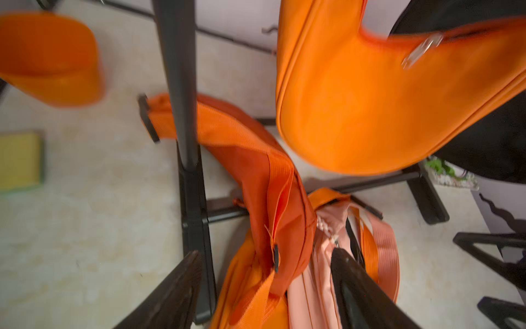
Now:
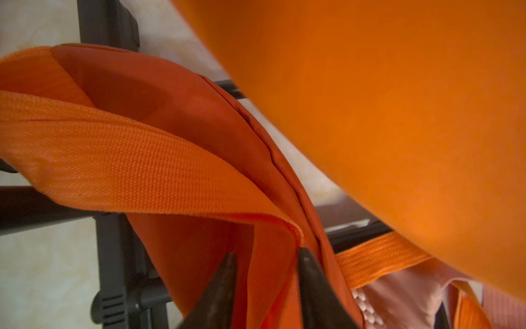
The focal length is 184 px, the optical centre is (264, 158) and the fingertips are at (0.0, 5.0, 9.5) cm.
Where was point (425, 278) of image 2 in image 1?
[340, 207]
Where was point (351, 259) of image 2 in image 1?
[311, 198]
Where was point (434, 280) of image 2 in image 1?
[343, 207]
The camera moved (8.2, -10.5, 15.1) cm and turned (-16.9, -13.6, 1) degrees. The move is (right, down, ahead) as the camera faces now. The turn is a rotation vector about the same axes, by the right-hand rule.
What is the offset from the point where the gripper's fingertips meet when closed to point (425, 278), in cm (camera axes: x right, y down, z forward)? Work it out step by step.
Same point in image 1: (340, 207)
Lens distortion: small
Corrected for the turn = (340, 207) rotated by (16.9, 13.6, -1) degrees = (395, 152)
Shift in y = 152 − 278 = -126 px
Pixels from centre = 152 − 158 = -6 px
Depth = (focal length × move down − pixels from centre × move ahead) ÷ shift = (184 × (-10.5) − (-6) × 15.1) ÷ (-126) = (-1932 − (-90.6)) ÷ (-126) = -1841.4 ÷ (-126) = 14.6 cm
Right of the camera ≈ 12.8 cm
Down from the camera ≈ 9.0 cm
From the fingertips = (right, down, depth) − fingertips = (12.8, 9.0, 14.6) − (0.0, 5.0, 9.5) = (12.8, 4.0, 5.1) cm
Would closing now pinch that exact spot? no
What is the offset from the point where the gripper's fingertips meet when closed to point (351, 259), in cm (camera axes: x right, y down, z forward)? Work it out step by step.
Same point in image 1: (311, 198)
Lens distortion: small
Corrected for the turn = (311, 198) rotated by (16.9, 13.6, -1) degrees = (361, 143)
Shift in y = 143 − 259 = -116 px
Pixels from centre = 143 − 158 = -15 px
Depth = (focal length × move down − pixels from centre × move ahead) ÷ shift = (184 × (-10.5) − (-15) × 15.1) ÷ (-116) = (-1932 − (-226.5)) ÷ (-116) = -1705.5 ÷ (-116) = 14.7 cm
Right of the camera ≈ 6.9 cm
Down from the camera ≈ 7.6 cm
From the fingertips = (right, down, depth) − fingertips = (6.9, 7.6, 14.7) − (0.0, 5.0, 9.5) = (6.9, 2.6, 5.2) cm
Would closing now pinch that exact spot? no
